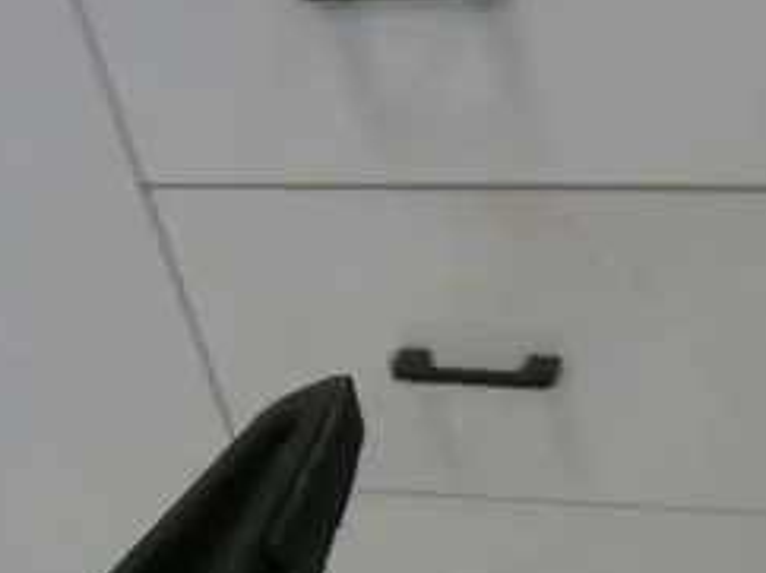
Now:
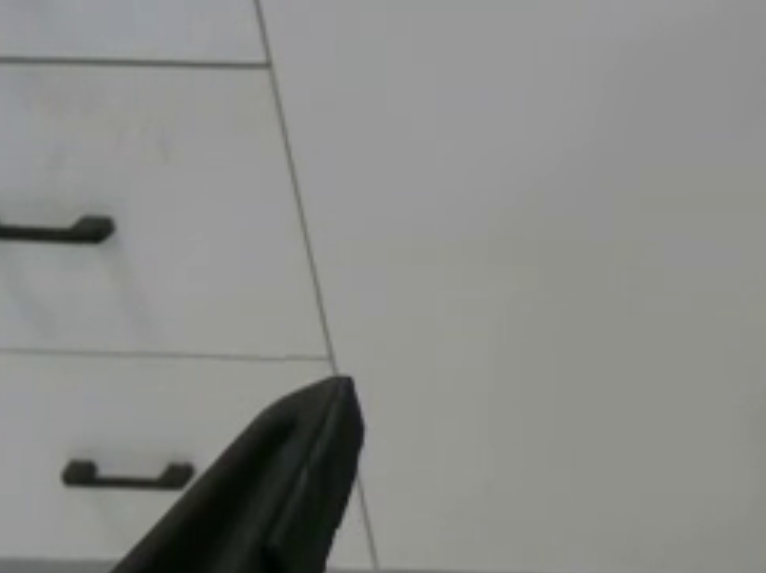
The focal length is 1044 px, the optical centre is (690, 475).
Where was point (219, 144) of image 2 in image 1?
[709, 278]
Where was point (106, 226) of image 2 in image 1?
[554, 368]
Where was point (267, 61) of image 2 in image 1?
out of view
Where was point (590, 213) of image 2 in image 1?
out of view
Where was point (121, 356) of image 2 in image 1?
[543, 504]
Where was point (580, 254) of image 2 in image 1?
out of view
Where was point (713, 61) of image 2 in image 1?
out of view
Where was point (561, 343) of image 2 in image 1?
out of view
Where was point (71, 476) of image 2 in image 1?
out of view
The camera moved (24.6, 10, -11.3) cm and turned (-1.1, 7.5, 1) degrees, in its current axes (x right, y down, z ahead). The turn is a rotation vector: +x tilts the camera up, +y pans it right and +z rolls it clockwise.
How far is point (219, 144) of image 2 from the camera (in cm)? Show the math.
Match in image 1: (709, 278)
Lens distortion: small
Without the rotation = (709, 278) rotated by (1.1, -7.5, -1) degrees = (568, 257)
Parallax in x = 568 - 219 = 349 px
Pixels from centre = 568 - 690 = -122 px
Depth = (focal length · move right - pixels from centre · move ahead) / parallax = (1044 · 24.6 - (-122) · (-11.3)) / 349 = (25682.4 - 1378.6) / 349 = 24303.8 / 349 = 69.6 cm
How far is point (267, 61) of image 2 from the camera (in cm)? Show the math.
Match in image 1: out of view, so can't triangulate
Depth by eye ≈ 65.9 cm
